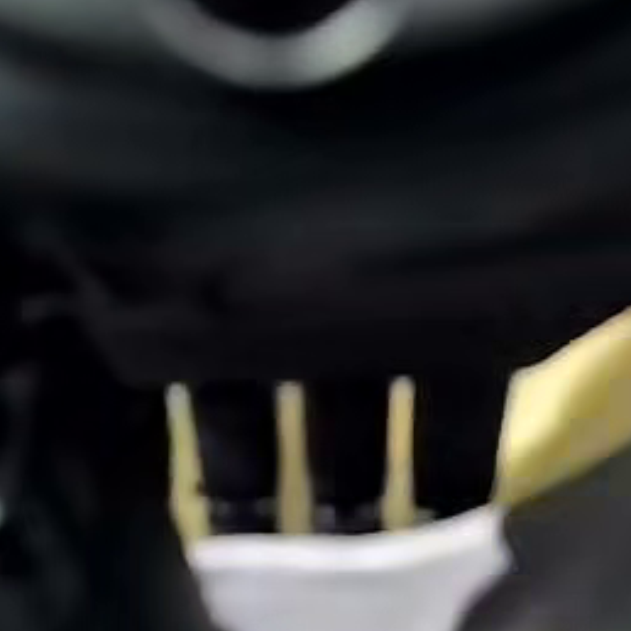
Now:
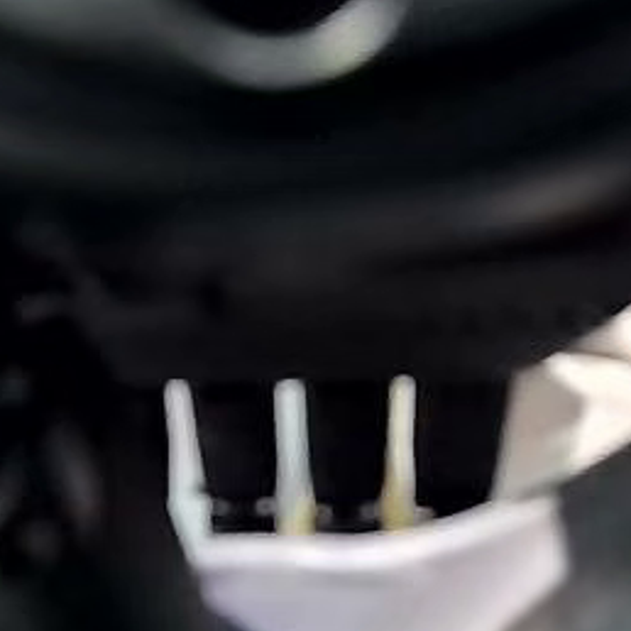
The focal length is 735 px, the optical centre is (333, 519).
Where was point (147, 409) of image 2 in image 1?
on the gripper
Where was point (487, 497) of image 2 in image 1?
on the gripper
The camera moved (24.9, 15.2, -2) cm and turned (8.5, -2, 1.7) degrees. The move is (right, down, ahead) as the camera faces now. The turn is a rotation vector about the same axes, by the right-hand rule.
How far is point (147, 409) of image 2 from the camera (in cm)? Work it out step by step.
In image 1: it moves with the camera, so can't triangulate
Estimated depth ≈ 7.5 cm
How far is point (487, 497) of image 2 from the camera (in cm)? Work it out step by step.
In image 1: it moves with the camera, so can't triangulate
Estimated depth ≈ 13.3 cm
